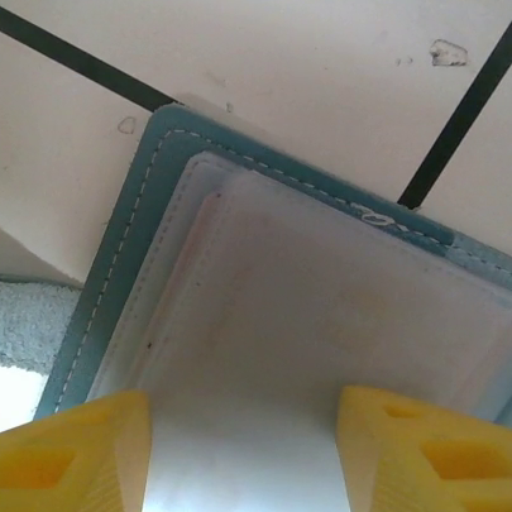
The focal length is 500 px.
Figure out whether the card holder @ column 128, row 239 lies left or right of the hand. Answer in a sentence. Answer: Relative to the end effector, the card holder @ column 128, row 239 falls on the left.
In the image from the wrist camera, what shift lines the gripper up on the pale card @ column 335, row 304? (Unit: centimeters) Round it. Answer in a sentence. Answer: The horizontal and vertical correction to target the pale card @ column 335, row 304 is 2 cm to the right and 2 cm up.
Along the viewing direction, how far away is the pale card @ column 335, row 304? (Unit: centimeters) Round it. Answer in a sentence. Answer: Measured from the camera, the pale card @ column 335, row 304 is 9 cm away.
